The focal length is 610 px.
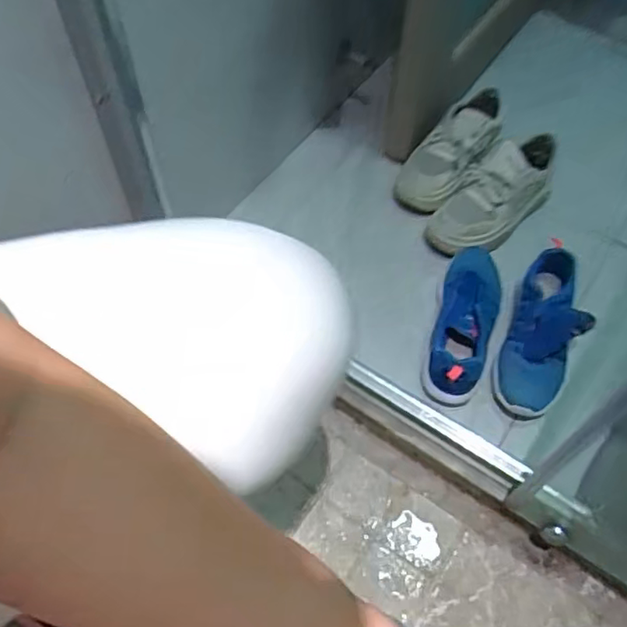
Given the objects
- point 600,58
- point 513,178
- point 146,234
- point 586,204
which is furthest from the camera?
point 600,58

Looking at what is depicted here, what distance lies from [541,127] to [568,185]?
13.6 cm

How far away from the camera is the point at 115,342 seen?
39.6 centimetres

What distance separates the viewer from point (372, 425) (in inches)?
35.10

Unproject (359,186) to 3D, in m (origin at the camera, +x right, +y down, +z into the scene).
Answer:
(0.082, -0.225, 1.084)

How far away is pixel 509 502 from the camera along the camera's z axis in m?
0.78

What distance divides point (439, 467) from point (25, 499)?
704 mm

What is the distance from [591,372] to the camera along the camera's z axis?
93.3cm

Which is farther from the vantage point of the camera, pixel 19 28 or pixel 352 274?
pixel 352 274

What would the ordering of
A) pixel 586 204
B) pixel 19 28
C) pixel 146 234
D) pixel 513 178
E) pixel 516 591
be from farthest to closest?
pixel 586 204, pixel 513 178, pixel 516 591, pixel 19 28, pixel 146 234

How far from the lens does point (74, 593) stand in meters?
0.26

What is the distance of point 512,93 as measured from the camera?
1226mm

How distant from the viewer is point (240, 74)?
0.94 metres

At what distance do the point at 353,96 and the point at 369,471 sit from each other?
76.7 centimetres

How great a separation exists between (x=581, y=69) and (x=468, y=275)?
669 millimetres

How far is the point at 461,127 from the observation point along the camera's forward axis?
1.06m

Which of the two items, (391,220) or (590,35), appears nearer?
(391,220)

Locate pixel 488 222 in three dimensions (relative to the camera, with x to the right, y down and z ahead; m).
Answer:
(0.290, -0.150, 1.017)

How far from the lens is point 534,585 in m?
0.79

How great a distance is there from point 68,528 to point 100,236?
19.0 cm

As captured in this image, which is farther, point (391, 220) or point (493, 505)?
point (391, 220)

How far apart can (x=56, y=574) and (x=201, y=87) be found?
84.2cm

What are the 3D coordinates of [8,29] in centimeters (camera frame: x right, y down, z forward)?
(-35.3, -32.9, 71.1)
